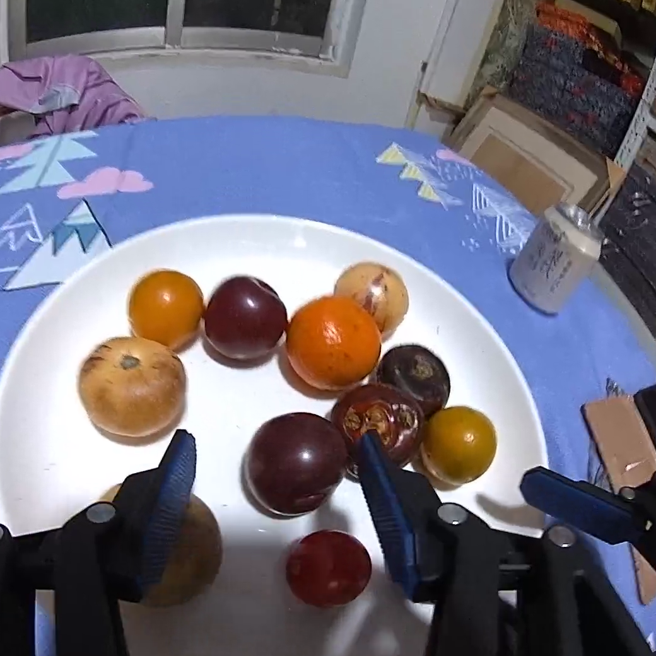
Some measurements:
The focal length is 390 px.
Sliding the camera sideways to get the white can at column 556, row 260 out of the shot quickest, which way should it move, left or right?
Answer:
left
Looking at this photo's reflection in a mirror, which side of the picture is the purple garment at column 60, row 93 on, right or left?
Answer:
right
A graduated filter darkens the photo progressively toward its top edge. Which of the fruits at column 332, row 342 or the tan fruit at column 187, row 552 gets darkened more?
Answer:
the fruits
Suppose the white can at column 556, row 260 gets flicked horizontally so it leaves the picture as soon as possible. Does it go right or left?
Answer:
right
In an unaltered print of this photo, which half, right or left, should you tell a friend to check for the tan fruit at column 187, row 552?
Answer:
left
